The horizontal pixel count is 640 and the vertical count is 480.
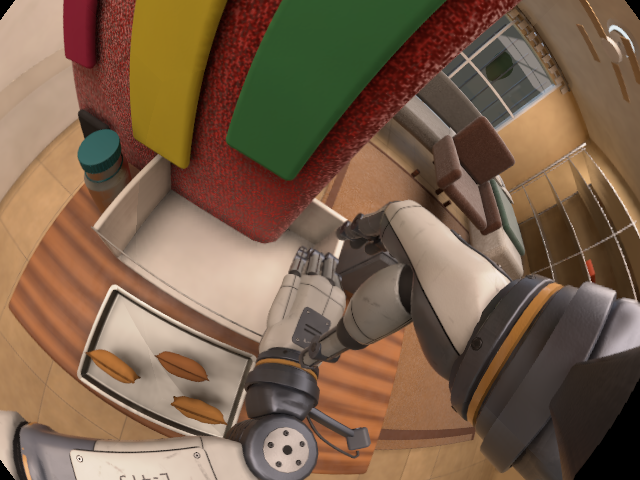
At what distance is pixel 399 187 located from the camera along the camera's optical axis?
7.147 feet

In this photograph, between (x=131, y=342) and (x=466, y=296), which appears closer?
(x=466, y=296)

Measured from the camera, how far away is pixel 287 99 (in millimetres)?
185

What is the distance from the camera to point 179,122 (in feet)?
0.769

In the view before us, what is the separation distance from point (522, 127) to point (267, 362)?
17.537 feet

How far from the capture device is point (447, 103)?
2.299 m

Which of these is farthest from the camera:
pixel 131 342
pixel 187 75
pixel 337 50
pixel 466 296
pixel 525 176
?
pixel 525 176

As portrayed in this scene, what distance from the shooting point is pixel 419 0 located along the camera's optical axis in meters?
0.087

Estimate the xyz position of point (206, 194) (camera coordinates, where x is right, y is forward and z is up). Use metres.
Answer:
(-0.207, 0.387, 0.083)

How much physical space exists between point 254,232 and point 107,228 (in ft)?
0.884

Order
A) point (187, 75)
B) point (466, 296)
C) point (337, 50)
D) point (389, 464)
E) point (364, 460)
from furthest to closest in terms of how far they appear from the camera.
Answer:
point (389, 464) > point (364, 460) > point (187, 75) > point (337, 50) > point (466, 296)

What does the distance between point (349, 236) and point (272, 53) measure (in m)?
0.174

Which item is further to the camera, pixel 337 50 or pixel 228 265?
pixel 228 265

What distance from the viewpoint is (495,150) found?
5.848 ft

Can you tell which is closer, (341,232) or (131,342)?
(341,232)

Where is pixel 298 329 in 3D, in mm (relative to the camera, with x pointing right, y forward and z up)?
(-20, 203, -82)

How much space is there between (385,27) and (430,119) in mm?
2719

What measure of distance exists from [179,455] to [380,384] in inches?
20.54

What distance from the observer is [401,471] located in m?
1.030

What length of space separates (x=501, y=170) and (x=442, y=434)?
2630 mm

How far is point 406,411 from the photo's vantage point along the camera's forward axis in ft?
4.076

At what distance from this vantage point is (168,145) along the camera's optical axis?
0.273 meters

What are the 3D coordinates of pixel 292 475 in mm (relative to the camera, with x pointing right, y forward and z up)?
(-18, 97, -155)
